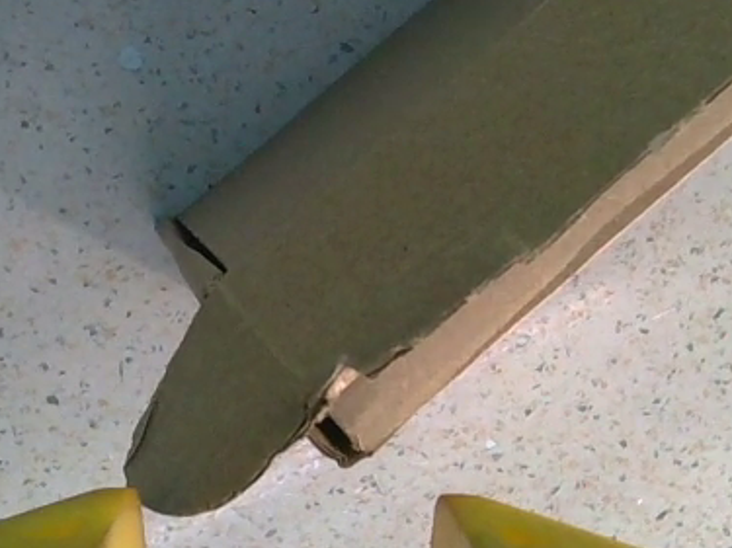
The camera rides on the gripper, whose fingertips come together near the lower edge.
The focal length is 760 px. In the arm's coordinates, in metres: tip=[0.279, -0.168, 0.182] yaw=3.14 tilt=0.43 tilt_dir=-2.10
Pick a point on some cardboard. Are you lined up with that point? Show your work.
Cardboard: at (457, 176)
Where the gripper would land: (244, 444)
Gap right in the image: about 0.038 m
Gap up in the image: about 0.043 m
Image right, in the arm's axes = (cos(yaw), sin(yaw)) = (cos(3.14), sin(3.14)) = (-1.000, 0.002)
Image up, in the arm's axes = (-sin(yaw), cos(yaw)) = (-0.002, -1.000)
Move = gap right * image right + gap up * image up = 0.038 * (-1.000, 0.002) + 0.043 * (-0.002, -1.000) = (-0.038, -0.043) m
Target = tip + move = (0.279, -0.168) + (-0.038, -0.043) = (0.241, -0.211) m
Distance to move = sqrt((-0.038)^2 + (-0.043)^2) = 0.057 m
Lined up (within 0.02 m)? 0.057 >= 0.02, so no
